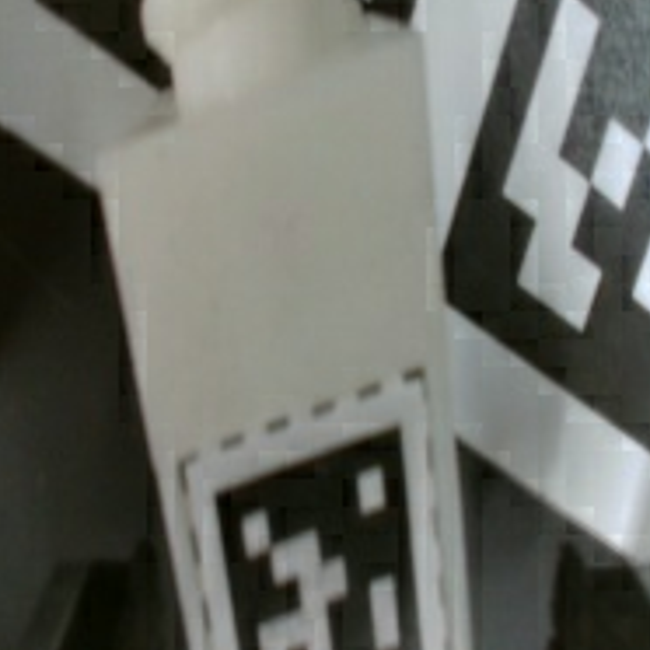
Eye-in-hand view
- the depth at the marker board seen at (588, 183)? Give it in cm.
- The camera is 8.4 cm from the marker board seen at (588, 183).
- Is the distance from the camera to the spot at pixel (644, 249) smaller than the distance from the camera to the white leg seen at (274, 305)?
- no
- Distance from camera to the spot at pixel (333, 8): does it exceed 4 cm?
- yes
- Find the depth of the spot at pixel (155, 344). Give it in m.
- It's about 0.053 m away.
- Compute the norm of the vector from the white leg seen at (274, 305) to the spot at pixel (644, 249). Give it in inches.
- 2.5 in or so.
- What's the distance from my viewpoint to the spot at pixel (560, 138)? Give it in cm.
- About 8.2 cm.
